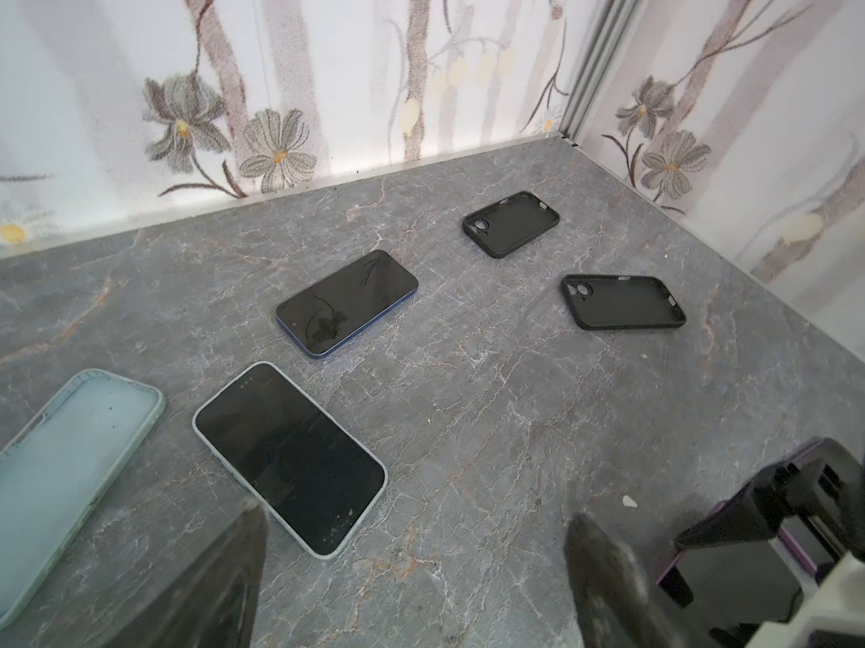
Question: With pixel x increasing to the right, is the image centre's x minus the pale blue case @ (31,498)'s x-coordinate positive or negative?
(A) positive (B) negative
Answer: A

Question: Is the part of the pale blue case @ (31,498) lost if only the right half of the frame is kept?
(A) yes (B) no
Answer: A

